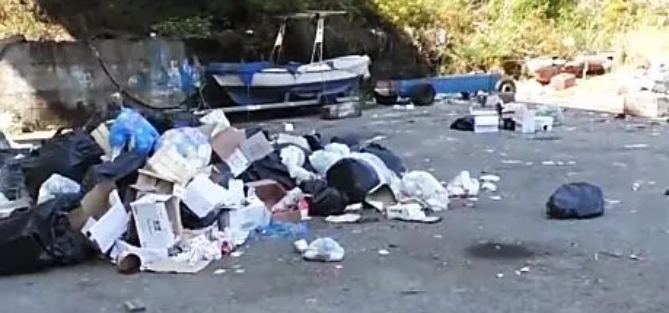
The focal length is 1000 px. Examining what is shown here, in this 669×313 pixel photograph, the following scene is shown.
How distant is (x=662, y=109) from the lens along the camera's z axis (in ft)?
40.4

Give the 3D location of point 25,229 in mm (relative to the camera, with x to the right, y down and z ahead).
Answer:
(-1687, 398, 5433)

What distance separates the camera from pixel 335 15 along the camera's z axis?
15.9 m

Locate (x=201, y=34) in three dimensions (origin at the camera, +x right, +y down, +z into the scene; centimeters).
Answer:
(-189, -174, 1417)

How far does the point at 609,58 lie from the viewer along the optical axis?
665 inches

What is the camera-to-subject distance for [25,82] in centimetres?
1193

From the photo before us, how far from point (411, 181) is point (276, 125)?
18.6ft

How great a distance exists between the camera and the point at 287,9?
15311mm

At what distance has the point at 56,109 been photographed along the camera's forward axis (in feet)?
39.8

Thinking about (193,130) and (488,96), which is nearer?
(193,130)

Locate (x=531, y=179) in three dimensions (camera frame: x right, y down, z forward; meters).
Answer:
(1.55, 0.18, 7.94)

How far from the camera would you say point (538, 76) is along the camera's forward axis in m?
16.5

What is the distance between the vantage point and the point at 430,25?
1748 centimetres

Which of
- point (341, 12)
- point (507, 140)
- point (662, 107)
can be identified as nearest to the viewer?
point (507, 140)

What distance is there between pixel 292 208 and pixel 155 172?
103 centimetres

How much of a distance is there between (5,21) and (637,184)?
870cm

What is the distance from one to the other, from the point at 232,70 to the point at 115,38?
1.59 m

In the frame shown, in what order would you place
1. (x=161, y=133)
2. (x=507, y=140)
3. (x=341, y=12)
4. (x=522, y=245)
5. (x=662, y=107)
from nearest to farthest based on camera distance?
(x=522, y=245)
(x=161, y=133)
(x=507, y=140)
(x=662, y=107)
(x=341, y=12)

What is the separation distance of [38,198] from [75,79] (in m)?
6.44

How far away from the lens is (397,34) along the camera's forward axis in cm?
1708

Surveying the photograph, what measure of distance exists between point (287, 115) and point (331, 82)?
786mm
